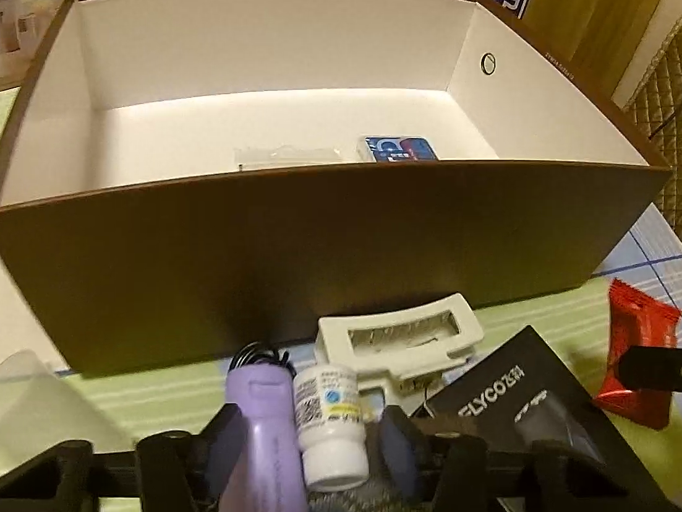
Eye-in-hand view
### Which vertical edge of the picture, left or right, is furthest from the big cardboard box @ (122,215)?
right

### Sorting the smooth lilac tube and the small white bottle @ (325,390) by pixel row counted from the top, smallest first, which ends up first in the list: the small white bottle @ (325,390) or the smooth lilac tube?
the small white bottle

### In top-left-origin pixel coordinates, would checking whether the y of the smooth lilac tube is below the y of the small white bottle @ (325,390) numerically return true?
no

